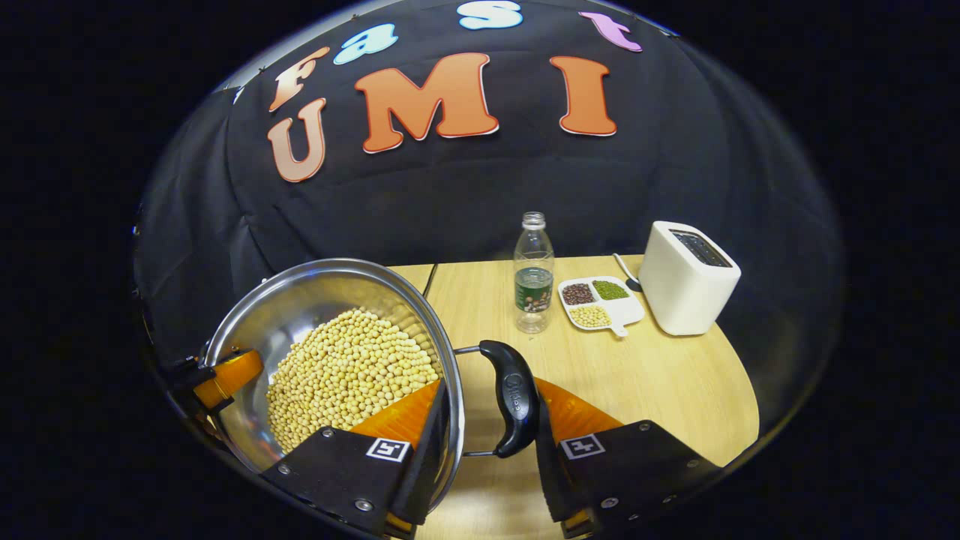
[request] Considering the gripper fingers open to 4 cm, is the bottle too wide to fit between them?
A: Yes
B: No
[reply] A: Yes
[request] Please state how far the bottle near 535,248 has to travel left/right, up/down and forward/back, in directions relative to the camera, to get to the white toaster near 675,265.
A: 25 cm left / 2 cm down / 2 cm back
B: 25 cm right / 2 cm up / 2 cm back
C: 25 cm right / 2 cm down / 2 cm back
D: 25 cm left / 2 cm up / 2 cm back
[reply] C: 25 cm right / 2 cm down / 2 cm back
